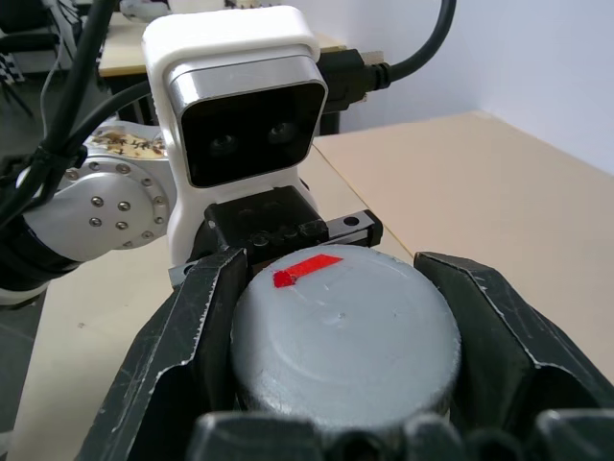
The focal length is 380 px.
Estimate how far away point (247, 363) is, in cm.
7.1
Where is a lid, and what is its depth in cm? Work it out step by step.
Location: (343, 336)
Edges: (231, 333), (460, 341)
Span in the image = √((460 - 231)² + (341 - 333)²) = 229 px
Physical span ≈ 4.5 cm
Depth = focal length · physical span / span in the image = 380 · 4.5 / 229 = 7.5 cm
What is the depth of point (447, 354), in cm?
6.9
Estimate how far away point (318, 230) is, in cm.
12.6
